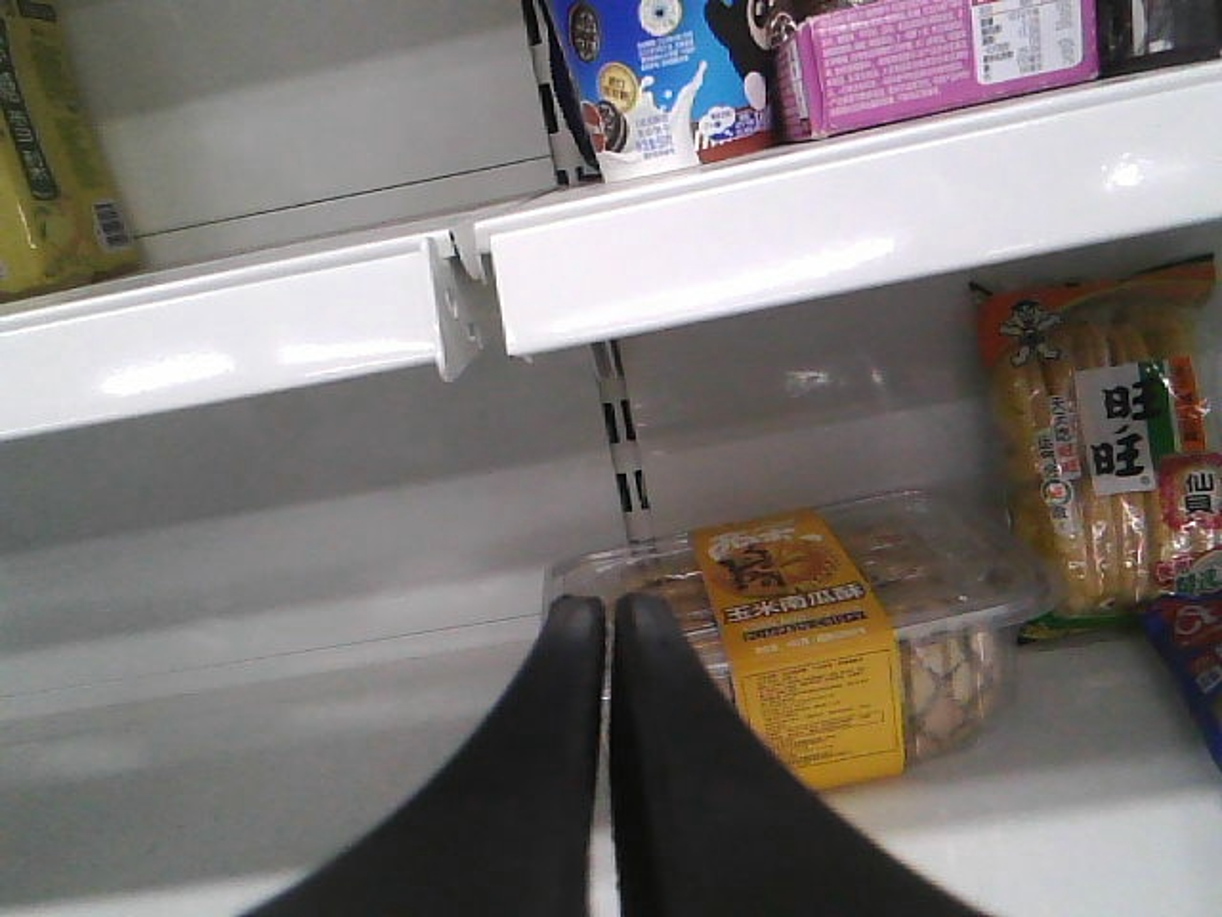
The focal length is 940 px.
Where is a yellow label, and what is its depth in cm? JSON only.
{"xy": [808, 639], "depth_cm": 42.7}
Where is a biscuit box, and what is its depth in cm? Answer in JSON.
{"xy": [884, 62], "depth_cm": 30.2}
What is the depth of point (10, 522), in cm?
66.5
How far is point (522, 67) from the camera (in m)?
0.567
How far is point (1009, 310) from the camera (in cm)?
55.6
